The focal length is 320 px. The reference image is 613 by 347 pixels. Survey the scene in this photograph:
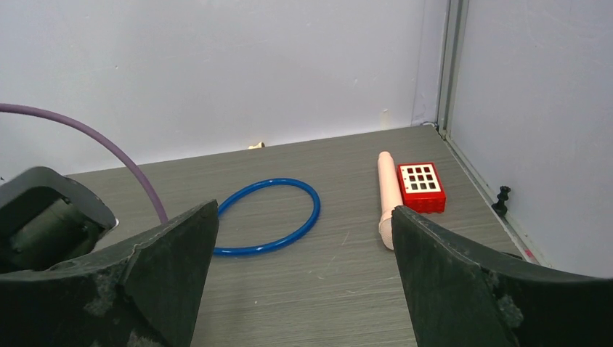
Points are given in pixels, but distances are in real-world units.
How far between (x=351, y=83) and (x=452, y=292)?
26.16 inches

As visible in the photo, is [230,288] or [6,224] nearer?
[6,224]

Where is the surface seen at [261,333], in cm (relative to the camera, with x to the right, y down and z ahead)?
(-5.8, 20.4, 39.7)

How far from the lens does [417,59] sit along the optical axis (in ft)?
2.216

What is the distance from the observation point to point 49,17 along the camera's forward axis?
0.617 m

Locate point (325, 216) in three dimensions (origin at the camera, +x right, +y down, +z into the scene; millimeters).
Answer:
(32, 75, 546)

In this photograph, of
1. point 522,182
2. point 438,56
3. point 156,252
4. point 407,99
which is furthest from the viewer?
point 407,99

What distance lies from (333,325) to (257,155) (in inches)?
17.37

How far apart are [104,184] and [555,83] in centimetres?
88.3

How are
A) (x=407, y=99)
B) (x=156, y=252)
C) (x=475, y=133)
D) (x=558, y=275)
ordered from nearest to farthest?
(x=558, y=275)
(x=156, y=252)
(x=475, y=133)
(x=407, y=99)

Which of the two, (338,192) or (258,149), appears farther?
(258,149)

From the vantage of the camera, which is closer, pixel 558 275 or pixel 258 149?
pixel 558 275

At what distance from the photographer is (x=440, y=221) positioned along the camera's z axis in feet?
1.636

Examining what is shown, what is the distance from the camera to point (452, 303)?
8.6 cm

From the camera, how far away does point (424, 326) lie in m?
0.106

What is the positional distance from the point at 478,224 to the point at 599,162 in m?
0.172

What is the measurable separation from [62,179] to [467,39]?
2.213 ft

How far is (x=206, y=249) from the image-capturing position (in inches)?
5.34

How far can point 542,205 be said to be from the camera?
0.451m

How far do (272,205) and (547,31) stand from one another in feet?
1.593

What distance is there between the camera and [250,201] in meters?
0.608

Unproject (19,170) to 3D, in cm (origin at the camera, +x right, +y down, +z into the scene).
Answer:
(-75.9, -0.7, 82.3)

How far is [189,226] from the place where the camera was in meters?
0.117
